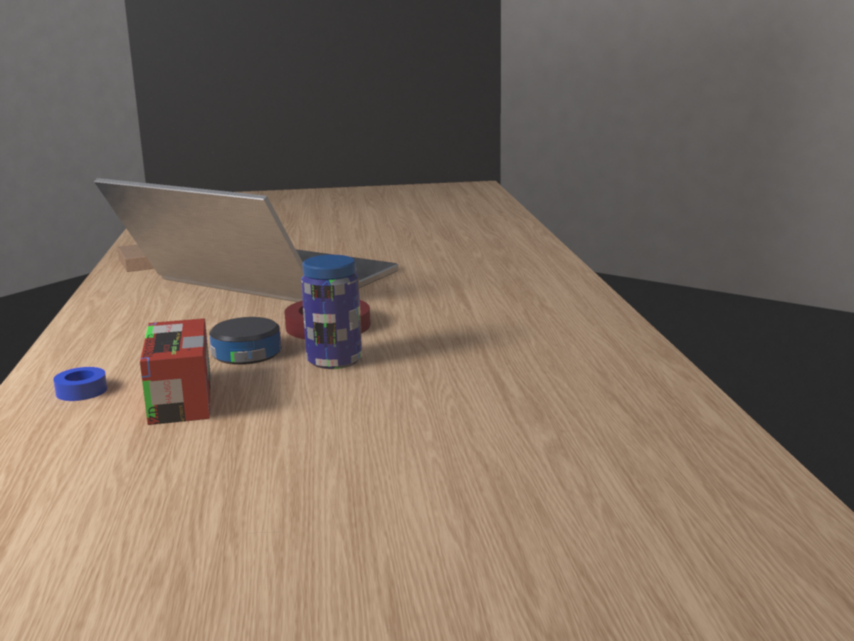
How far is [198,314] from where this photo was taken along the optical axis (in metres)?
1.328

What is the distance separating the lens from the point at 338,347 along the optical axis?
110.4 centimetres

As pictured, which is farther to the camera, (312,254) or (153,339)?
(312,254)

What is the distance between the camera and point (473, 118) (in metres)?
2.208

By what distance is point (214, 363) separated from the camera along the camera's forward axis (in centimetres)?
114.4

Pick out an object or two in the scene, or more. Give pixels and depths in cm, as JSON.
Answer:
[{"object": "laptop", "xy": [218, 238], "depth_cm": 133.6}]

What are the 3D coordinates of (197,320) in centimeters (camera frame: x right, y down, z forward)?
(-25.9, 0.0, 107.6)

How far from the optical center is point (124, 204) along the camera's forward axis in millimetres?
1378

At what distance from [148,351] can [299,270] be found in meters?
0.356

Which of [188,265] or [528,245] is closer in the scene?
[188,265]

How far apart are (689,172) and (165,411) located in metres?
3.722

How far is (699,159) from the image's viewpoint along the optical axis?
4.273 meters

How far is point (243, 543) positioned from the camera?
75.9cm

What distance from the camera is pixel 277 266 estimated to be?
4.335ft

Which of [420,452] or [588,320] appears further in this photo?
[588,320]

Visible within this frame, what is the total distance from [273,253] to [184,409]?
37.0cm

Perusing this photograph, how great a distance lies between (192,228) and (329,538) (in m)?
0.704

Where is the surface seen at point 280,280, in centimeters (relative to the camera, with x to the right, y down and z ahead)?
(-20.7, -5.7, 134.7)
